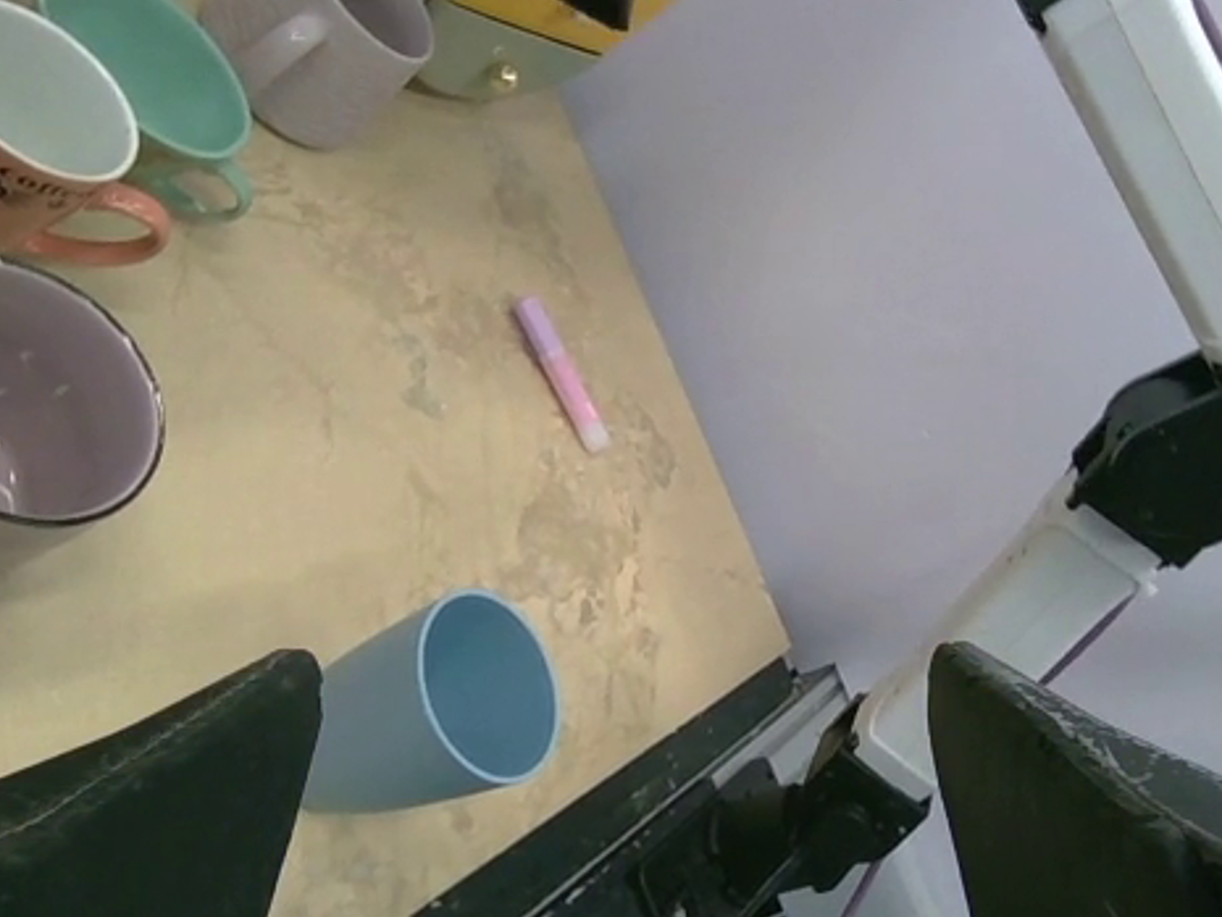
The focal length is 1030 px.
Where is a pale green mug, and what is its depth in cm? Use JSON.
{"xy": [172, 69], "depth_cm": 47.3}
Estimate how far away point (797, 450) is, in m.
0.92
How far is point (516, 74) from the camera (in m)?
0.72
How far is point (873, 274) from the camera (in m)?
0.87
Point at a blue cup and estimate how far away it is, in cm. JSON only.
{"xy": [474, 660], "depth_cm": 43.8}
